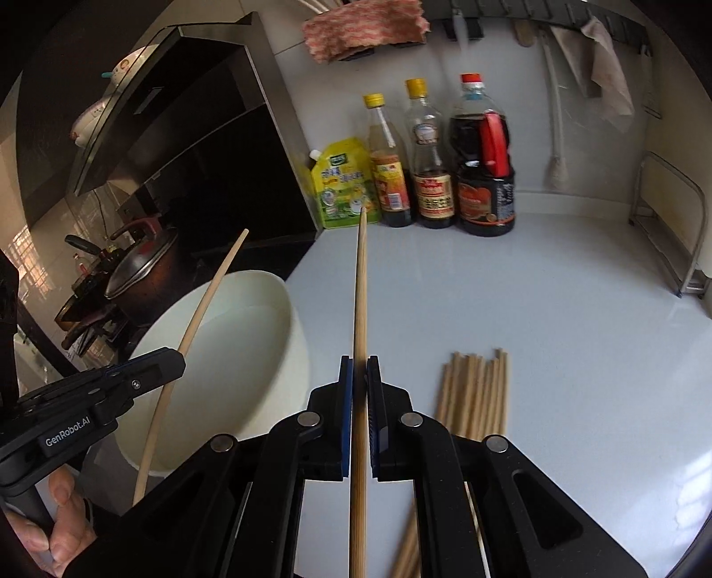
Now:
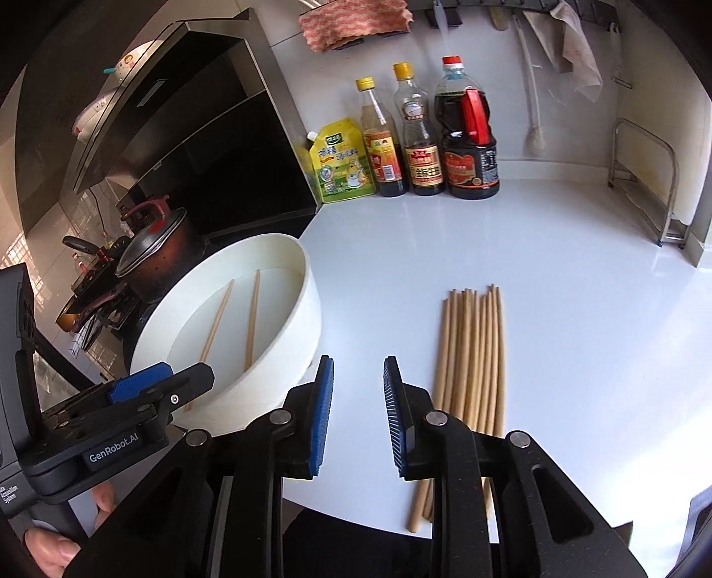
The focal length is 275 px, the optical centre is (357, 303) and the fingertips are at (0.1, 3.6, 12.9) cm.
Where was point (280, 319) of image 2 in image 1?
[264, 366]
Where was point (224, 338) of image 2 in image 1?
[209, 378]
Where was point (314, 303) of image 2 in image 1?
[302, 350]
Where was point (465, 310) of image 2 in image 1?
[467, 380]
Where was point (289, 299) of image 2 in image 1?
[275, 344]
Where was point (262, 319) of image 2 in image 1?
[247, 363]
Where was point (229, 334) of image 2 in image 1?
[217, 372]
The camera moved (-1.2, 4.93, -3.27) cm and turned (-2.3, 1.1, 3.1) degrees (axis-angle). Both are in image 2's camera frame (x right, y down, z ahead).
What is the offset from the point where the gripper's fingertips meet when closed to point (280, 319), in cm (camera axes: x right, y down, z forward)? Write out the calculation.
In image 1: (264, 366)
Lens distortion: too large to triangulate
Depth ≈ 32.2 cm
Right of the camera ≈ -9.4 cm
Down from the camera ≈ 1.9 cm
From the fingertips = (right, down, depth) - fingertips = (-9.4, 1.9, 32.2) - (0.1, 3.6, 12.9) = (-9.5, -1.7, 19.3) cm
Between the fingers? no
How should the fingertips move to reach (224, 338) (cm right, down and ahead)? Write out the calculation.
In image 1: (209, 378)
Lens distortion: too large to triangulate
Depth ≈ 33.0 cm
Right of the camera ≈ -17.5 cm
Down from the camera ≈ 4.6 cm
From the fingertips = (right, down, depth) - fingertips = (-17.5, 4.6, 33.0) - (0.1, 3.6, 12.9) = (-17.6, 1.0, 20.1) cm
Between the fingers? no
